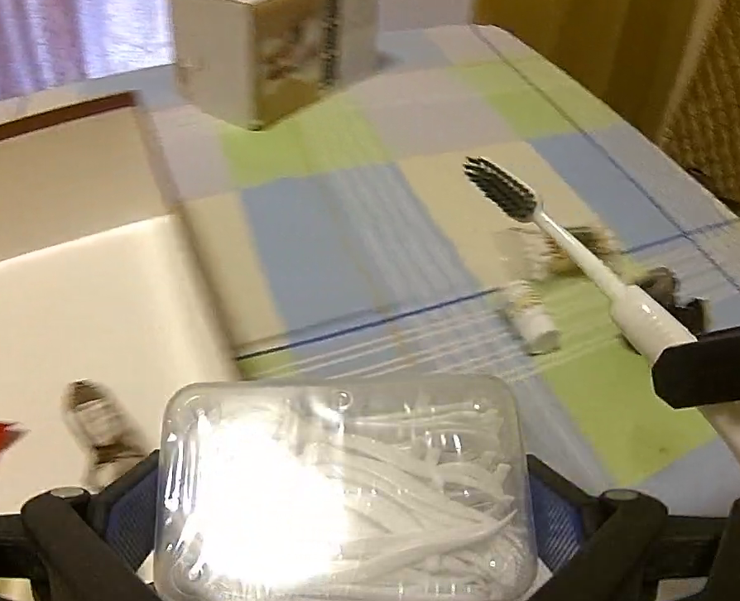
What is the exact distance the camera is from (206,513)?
119 millimetres

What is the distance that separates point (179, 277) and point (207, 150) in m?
0.172

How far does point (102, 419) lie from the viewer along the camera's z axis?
0.325m

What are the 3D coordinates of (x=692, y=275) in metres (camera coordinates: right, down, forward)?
(0.275, -0.022, 0.475)

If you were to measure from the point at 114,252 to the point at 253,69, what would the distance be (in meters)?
0.211

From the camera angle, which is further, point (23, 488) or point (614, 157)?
point (614, 157)

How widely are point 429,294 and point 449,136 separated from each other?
22.2cm

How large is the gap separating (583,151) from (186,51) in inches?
16.24

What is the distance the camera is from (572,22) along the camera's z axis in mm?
877

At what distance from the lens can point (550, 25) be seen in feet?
2.833

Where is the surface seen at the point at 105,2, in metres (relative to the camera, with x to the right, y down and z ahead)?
(-0.644, -0.739, 1.292)

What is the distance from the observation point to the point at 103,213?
44.2 centimetres

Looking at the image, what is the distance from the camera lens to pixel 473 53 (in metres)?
0.739

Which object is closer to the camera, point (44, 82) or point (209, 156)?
point (209, 156)

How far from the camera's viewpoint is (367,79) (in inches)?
26.17

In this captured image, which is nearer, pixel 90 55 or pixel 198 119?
pixel 198 119

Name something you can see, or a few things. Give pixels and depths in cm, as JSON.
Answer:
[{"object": "white carton", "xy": [273, 33], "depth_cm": 51.6}]

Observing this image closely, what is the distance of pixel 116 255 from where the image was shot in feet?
1.440
